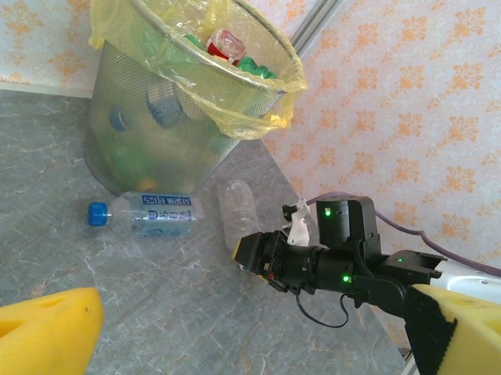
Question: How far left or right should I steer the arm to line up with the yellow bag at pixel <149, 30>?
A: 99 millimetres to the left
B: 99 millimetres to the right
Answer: A

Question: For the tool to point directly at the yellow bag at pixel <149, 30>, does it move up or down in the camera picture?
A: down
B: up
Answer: B

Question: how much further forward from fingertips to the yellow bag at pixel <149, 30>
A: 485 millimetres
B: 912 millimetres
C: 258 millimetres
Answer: C

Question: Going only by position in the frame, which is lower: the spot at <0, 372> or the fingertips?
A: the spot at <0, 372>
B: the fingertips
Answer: A

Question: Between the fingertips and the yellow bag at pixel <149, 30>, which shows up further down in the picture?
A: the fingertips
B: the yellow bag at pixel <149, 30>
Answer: A

